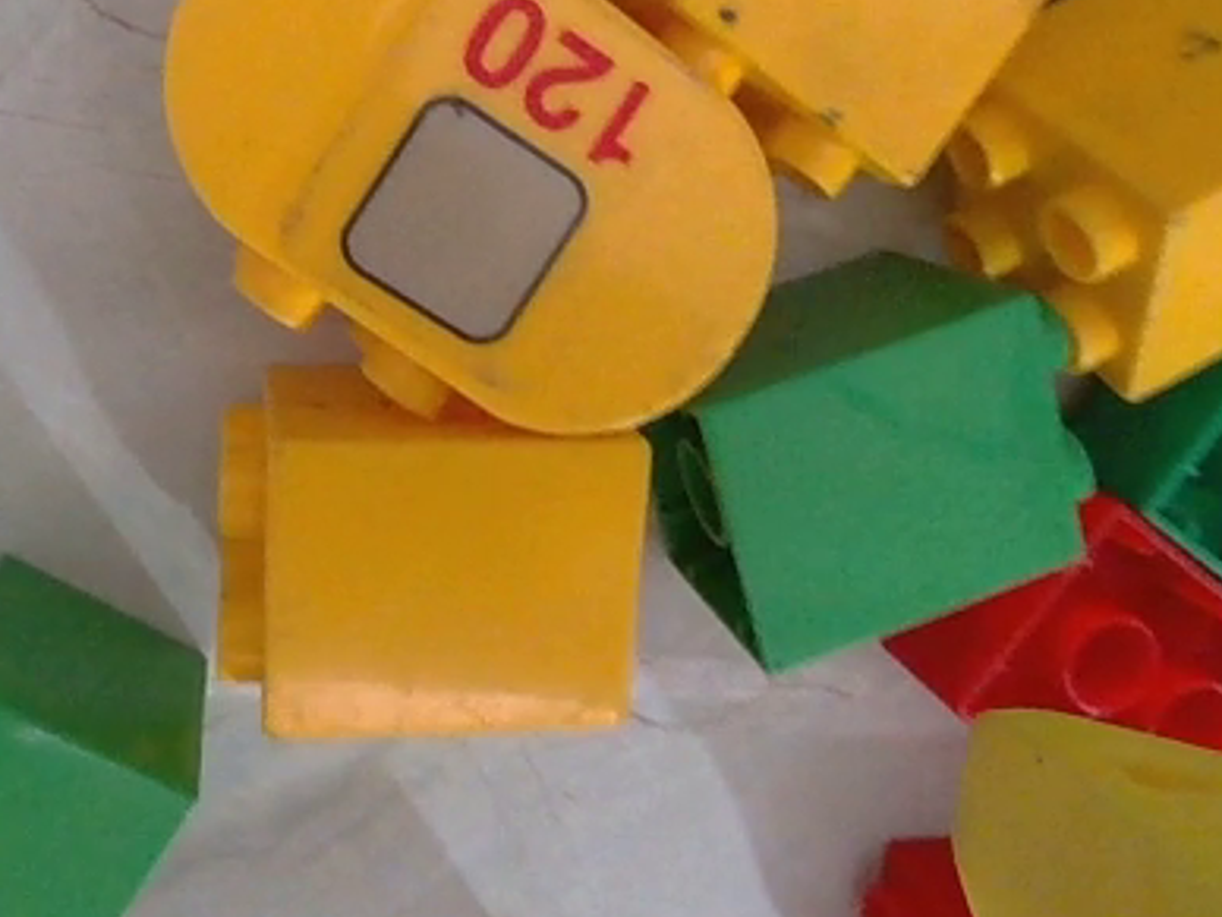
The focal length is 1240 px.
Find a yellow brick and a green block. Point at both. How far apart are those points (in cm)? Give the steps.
Yellow brick: at (1214, 137), depth: about 12.0 cm
Green block: at (880, 467), depth: about 12.9 cm
Offset across the image: about 4.5 cm
Depth offset = 12.9 - 12.0 = 0.9 cm
Straight-line distance = sqrt(offset across the image^2 + depth offset^2) = sqrt(4.5^2 + 0.9^2) = 4.6 cm
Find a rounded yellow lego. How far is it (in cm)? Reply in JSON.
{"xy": [445, 149], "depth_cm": 11.5}
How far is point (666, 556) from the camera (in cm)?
16.1
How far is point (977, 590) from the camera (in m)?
0.134
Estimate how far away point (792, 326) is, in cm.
14.0
